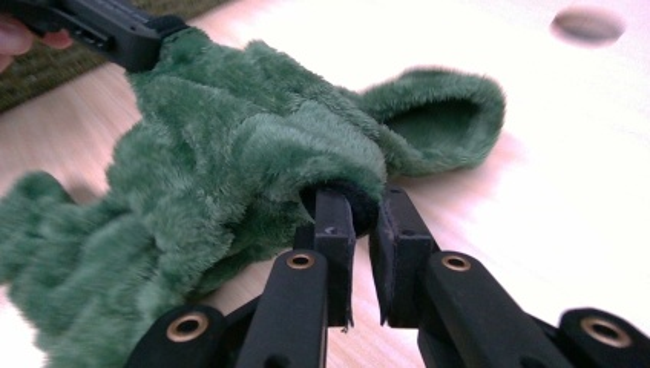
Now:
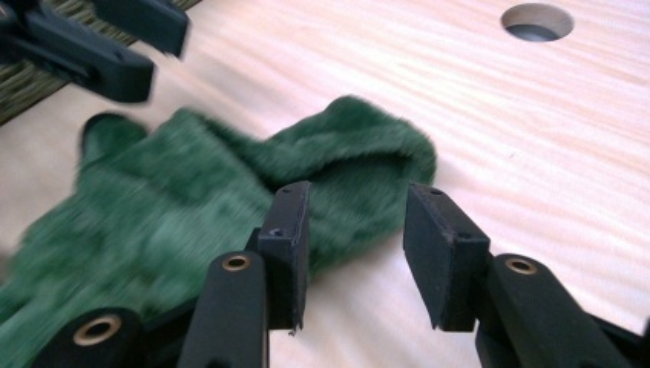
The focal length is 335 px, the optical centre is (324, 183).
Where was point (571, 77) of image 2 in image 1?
[623, 71]
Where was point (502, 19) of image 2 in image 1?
[554, 18]
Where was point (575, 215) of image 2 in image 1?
[629, 190]
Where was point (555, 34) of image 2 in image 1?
[606, 35]
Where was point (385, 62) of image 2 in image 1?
[441, 47]
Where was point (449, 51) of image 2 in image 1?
[503, 42]
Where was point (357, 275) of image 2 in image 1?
hidden
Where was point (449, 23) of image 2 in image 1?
[503, 19]
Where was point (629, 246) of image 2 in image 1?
out of view
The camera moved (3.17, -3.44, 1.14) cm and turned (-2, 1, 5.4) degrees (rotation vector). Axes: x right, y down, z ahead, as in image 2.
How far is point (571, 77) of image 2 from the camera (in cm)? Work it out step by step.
In image 1: (623, 71)
Lens distortion: small
Corrected for the turn = (623, 71) rotated by (2, -1, -5.4) degrees = (604, 32)
Disparity in y = 32 - 77 = -45 px
Pixels from centre = 32 - 183 = -151 px
Depth = (focal length × move down - pixels from centre × move ahead) / disparity = (335 × (-3.44) - (-151) × 1.14) / (-45) = (-1152.4 - (-172.14)) / (-45) = -980.26 / (-45) = 21.8 cm
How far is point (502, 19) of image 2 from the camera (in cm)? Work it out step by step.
In image 1: (554, 18)
Lens distortion: small
Corrected for the turn = (554, 18) rotated by (2, -1, -5.4) degrees = (533, -16)
Disparity in y = -16 - 19 = -35 px
Pixels from centre = -16 - 183 = -199 px
Depth = (focal length × move down - pixels from centre × move ahead) / disparity = (335 × (-3.44) - (-199) × 1.14) / (-35) = (-1152.4 - (-226.86)) / (-35) = -925.54 / (-35) = 26.4 cm
